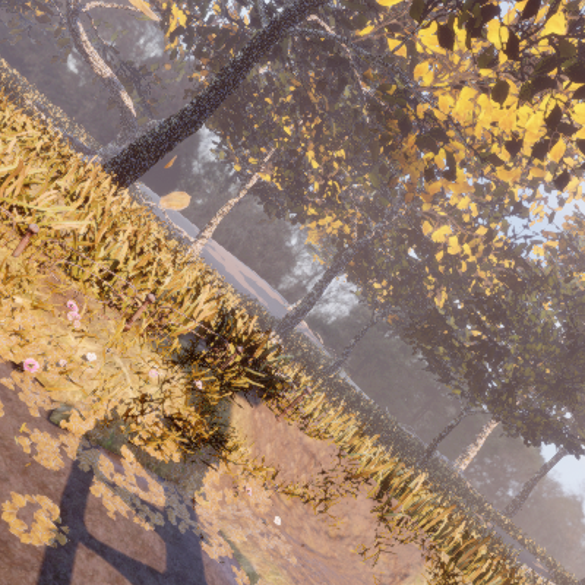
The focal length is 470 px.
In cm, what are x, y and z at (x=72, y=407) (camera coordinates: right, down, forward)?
(-306, 161, 623)

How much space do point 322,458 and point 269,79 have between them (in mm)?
35955

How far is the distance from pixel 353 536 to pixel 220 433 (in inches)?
172

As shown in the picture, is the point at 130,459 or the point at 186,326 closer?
the point at 130,459

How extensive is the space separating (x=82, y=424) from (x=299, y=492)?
5226 mm

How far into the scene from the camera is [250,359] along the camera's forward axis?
998cm

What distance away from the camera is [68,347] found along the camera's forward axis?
6.93 m

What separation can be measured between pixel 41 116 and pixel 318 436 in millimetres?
47195

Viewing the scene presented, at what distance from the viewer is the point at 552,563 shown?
3856 cm

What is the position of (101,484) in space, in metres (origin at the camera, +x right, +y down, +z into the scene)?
(-2.31, 2.33, 5.30)

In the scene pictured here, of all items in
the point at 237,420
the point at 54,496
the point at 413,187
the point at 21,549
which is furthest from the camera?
the point at 413,187

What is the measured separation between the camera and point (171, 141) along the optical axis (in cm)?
1930

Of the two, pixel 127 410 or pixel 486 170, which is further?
pixel 486 170

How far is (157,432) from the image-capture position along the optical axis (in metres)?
7.04

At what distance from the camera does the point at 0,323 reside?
6.26 meters

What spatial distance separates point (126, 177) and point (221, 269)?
5493 centimetres

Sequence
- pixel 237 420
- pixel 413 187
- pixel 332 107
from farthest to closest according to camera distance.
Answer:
pixel 332 107 > pixel 413 187 > pixel 237 420

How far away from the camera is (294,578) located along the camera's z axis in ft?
22.0

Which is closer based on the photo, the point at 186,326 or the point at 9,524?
the point at 9,524

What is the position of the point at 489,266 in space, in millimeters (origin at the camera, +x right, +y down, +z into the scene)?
(18022, -1982, 44434)

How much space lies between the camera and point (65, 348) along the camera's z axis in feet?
22.6

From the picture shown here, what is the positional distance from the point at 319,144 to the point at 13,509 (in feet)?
133

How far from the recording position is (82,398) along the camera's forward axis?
254 inches
